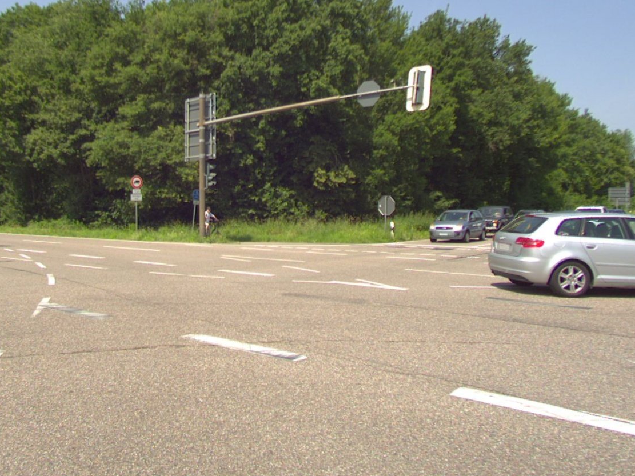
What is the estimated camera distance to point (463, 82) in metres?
44.9

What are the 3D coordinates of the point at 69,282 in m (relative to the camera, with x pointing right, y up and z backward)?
(-4.55, -0.82, -9.99)

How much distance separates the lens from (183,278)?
442 inches

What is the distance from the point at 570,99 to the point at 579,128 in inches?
134

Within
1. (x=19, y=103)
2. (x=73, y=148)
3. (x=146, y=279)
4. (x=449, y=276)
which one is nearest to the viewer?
(x=146, y=279)

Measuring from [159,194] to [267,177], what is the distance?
686cm

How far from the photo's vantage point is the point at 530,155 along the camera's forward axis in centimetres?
6240

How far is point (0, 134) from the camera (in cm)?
3762

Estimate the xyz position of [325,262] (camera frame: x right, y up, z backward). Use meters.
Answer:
(0.18, -0.65, -16.41)

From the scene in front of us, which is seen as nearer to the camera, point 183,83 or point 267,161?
point 183,83

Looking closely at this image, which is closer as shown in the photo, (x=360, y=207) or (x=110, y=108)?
(x=110, y=108)

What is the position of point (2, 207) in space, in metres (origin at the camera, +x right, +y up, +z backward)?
(-25.71, 2.30, -43.13)

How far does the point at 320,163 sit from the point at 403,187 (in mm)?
14073

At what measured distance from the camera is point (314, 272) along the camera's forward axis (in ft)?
43.6

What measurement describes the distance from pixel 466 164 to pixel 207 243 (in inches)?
1464

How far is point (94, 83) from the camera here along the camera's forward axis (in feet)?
111

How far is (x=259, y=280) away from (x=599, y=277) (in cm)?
580

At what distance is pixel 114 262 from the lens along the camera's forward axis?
14.5 meters

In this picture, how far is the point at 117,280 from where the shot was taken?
1049 centimetres

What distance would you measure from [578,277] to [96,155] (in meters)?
27.9

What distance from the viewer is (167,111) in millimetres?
33339

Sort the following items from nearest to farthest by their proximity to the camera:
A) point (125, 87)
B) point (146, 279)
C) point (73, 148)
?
point (146, 279) → point (125, 87) → point (73, 148)

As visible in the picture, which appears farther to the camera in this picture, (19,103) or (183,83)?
(19,103)
